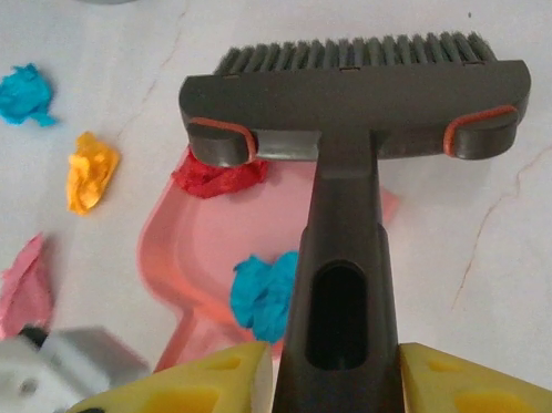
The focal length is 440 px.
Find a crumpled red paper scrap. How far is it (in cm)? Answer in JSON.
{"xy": [220, 175], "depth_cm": 27.2}
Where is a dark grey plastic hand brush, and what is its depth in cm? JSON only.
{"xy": [351, 97], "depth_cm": 16.2}
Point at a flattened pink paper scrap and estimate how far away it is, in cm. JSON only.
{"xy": [26, 286], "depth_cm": 31.8}
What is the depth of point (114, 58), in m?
0.335
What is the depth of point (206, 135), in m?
0.160
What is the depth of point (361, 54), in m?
0.192
